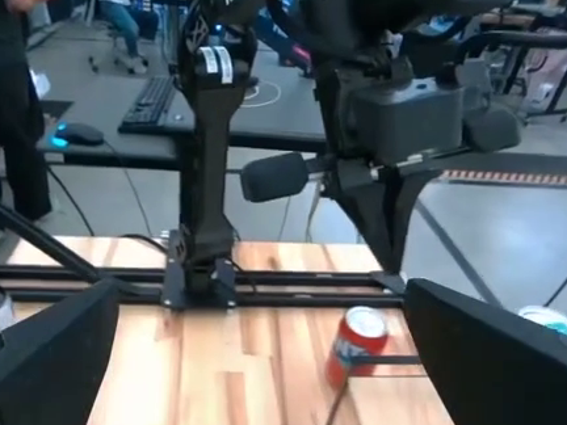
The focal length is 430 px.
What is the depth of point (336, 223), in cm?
239.0
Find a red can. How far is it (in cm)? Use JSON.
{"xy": [362, 329], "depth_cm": 55.7}
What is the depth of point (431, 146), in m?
0.244
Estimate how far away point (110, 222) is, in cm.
231.7
